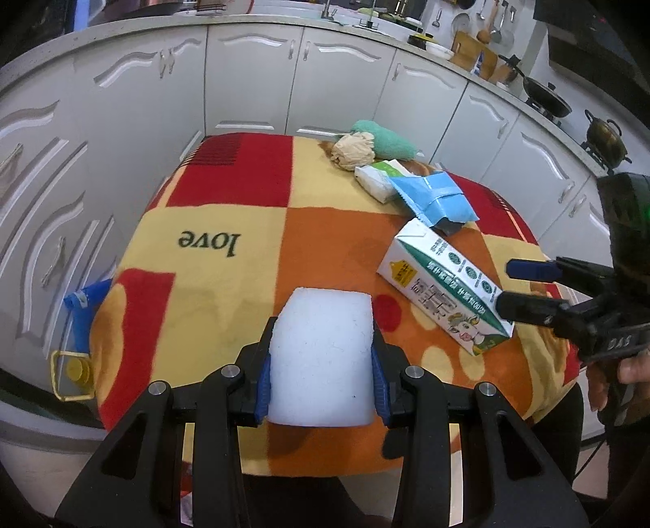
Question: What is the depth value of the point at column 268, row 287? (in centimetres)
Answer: 18.5cm

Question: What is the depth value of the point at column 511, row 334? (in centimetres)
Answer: 13.7cm

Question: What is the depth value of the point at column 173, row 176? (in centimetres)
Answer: 24.2cm

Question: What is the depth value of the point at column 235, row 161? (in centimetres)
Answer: 27.5cm

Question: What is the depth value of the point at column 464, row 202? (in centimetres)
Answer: 24.8cm

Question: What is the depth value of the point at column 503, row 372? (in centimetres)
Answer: 17.1cm

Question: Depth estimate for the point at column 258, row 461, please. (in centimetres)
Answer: 11.2cm

